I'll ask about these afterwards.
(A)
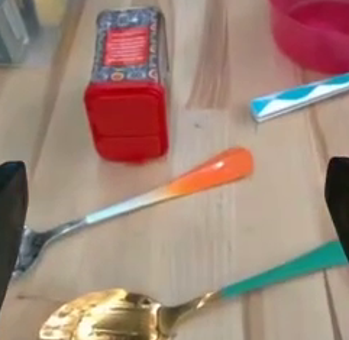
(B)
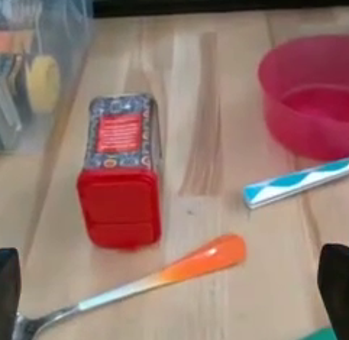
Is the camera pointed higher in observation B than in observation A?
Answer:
yes
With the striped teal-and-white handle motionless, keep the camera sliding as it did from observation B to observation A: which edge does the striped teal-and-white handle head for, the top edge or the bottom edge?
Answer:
the top edge
